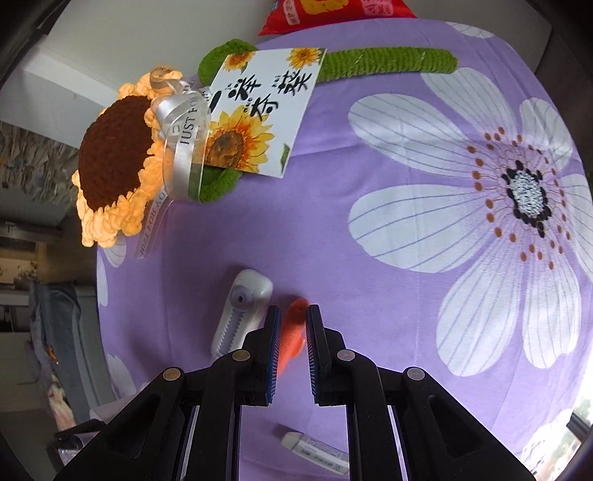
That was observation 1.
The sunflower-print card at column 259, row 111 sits 13 cm from the camera.
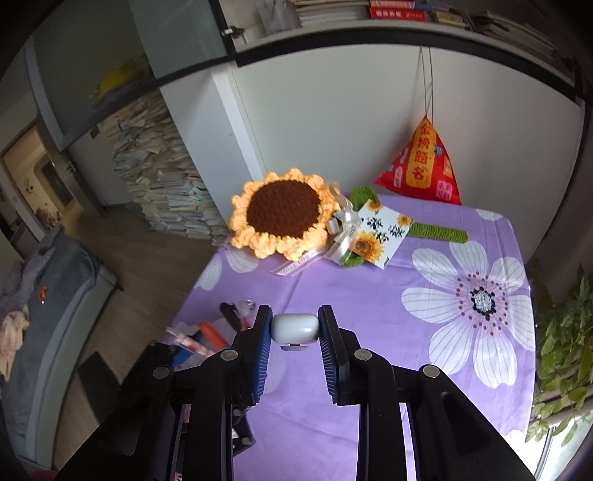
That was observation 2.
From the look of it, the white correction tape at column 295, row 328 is 10 cm from the camera.
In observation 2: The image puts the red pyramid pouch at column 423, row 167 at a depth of 41 cm.
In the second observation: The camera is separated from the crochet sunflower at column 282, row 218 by 36 cm.
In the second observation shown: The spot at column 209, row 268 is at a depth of 41 cm.
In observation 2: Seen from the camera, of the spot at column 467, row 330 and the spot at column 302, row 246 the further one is the spot at column 302, row 246.
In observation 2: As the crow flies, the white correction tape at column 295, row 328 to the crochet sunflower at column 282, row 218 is 27 cm.
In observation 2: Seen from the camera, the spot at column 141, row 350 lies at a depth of 89 cm.
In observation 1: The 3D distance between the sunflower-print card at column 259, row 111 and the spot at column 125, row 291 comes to 23 cm.
